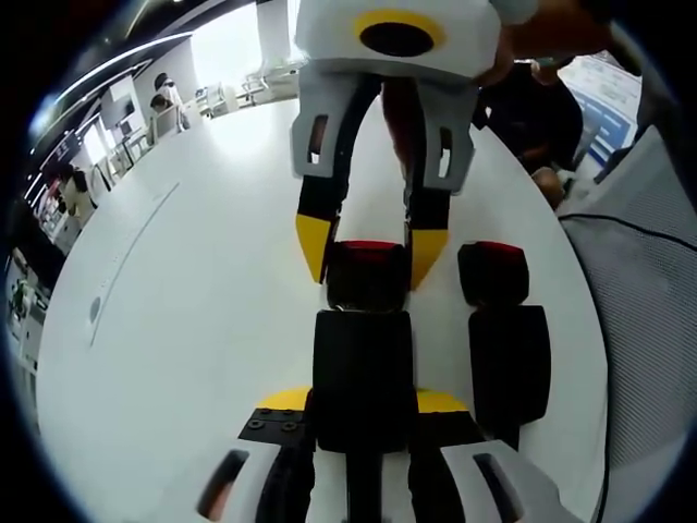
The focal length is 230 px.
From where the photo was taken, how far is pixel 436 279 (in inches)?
6.66

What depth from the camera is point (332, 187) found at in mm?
122

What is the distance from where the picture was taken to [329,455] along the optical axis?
10.6cm

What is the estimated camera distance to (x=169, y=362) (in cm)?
12.9

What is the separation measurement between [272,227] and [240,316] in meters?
0.090

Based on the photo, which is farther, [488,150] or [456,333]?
[488,150]

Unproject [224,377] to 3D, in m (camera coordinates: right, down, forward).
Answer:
(-0.093, 0.067, 0.128)

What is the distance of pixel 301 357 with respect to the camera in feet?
0.455

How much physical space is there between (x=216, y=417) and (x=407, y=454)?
12.5 cm

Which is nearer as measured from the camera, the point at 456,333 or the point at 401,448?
the point at 401,448

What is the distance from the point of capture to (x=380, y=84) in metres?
0.099

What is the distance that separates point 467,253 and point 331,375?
123 millimetres

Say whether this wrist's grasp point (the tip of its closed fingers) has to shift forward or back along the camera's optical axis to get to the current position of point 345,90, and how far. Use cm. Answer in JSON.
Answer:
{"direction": "back", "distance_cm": 2.3}

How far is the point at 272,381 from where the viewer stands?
0.129 meters

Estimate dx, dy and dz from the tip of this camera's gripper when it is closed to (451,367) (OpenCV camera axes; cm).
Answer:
(5.4, -0.2, 1.8)

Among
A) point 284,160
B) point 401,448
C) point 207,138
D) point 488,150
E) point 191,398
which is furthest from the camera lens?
point 207,138

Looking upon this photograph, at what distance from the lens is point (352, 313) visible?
0.119 m

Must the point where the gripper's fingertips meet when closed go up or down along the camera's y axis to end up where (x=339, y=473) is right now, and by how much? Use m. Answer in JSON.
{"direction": "down", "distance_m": 0.054}

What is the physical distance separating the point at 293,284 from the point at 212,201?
17.7cm

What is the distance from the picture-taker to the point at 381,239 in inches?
7.49

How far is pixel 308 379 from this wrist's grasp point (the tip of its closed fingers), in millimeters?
39

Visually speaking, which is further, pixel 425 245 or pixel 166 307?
pixel 166 307

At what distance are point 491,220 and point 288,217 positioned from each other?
204mm

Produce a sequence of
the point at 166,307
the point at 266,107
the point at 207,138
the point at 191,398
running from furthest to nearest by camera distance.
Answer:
1. the point at 266,107
2. the point at 207,138
3. the point at 166,307
4. the point at 191,398

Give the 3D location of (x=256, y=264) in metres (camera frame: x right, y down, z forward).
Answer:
(-0.087, -0.012, 0.178)

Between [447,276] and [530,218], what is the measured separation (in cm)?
15.7

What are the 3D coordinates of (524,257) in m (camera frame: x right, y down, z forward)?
(0.120, -0.016, 0.141)
